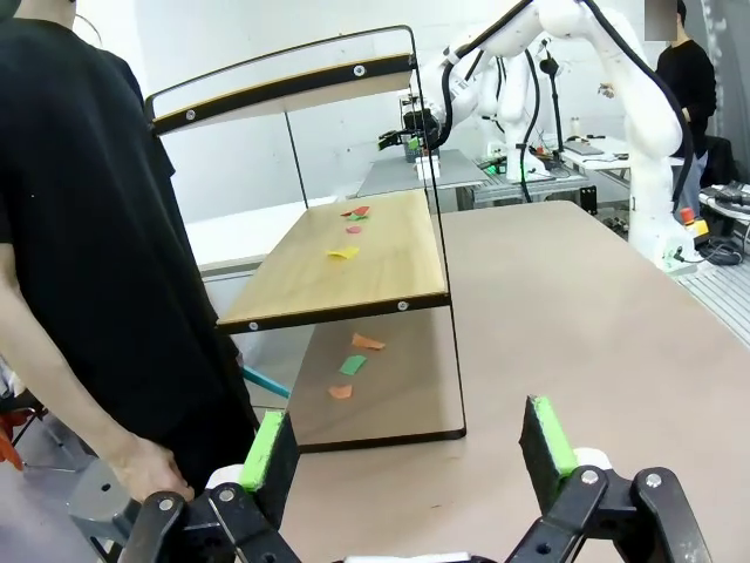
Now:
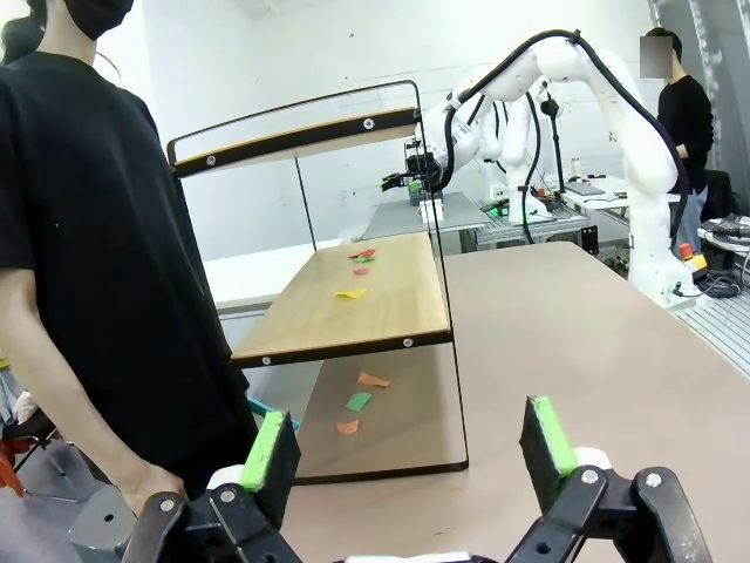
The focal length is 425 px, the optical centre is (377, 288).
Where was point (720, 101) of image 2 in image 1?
[723, 68]
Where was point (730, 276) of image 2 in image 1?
[732, 243]
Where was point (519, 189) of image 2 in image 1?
[518, 147]
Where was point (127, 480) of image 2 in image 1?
[115, 454]
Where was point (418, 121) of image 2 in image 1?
[414, 69]
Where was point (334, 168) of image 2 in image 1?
[328, 125]
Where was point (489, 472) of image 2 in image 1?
[487, 440]
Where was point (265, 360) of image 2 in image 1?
[252, 326]
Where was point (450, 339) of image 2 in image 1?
[447, 302]
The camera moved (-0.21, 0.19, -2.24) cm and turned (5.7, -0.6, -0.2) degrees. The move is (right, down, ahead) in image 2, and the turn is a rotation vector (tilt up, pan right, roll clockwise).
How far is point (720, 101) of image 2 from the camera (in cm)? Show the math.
Match in image 1: (723, 68)
Lens distortion: too large to triangulate
Depth by eye ≈ 233.1 cm
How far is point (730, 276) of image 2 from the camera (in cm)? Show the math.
Match in image 1: (732, 243)
Lens distortion: too large to triangulate
Depth by eye ≈ 91.5 cm
